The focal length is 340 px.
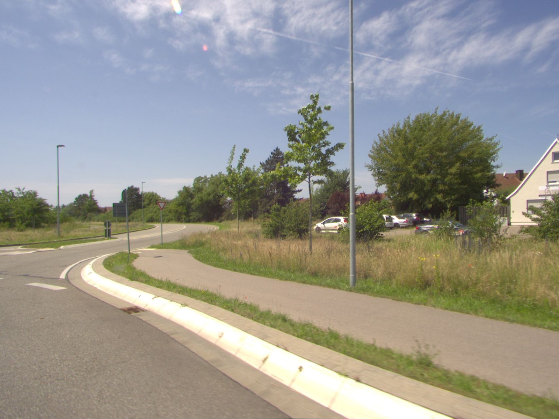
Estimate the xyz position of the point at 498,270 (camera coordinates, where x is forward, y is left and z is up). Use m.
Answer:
(6.57, -4.31, -1.16)

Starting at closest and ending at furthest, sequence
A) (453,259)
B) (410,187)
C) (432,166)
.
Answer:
(453,259) < (432,166) < (410,187)

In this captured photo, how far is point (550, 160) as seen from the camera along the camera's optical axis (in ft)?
107

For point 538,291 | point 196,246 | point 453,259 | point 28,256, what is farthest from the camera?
point 196,246

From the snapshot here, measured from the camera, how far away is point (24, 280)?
918 cm

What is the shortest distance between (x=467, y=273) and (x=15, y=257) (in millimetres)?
17444

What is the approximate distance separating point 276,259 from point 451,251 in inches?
206

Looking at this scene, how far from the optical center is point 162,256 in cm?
1552

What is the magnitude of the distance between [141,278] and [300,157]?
6.82m

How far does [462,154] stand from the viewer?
37613 millimetres

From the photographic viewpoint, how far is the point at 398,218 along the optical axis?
1428 inches

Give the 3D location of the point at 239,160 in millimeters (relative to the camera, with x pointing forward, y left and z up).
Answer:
(27765, 3157, 3751)

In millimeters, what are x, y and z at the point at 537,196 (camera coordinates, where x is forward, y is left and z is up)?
(33334, -25819, 1290)

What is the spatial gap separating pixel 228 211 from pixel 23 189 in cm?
3817

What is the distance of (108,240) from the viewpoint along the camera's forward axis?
86.0ft

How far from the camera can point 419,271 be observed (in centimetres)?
751

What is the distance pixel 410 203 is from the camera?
42.5 metres

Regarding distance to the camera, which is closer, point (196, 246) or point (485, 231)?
point (485, 231)

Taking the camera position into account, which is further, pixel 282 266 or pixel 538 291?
pixel 282 266

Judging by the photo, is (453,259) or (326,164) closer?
(453,259)

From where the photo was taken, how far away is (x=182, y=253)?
17.4m

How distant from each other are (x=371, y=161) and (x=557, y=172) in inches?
752

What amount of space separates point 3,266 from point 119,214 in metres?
70.7
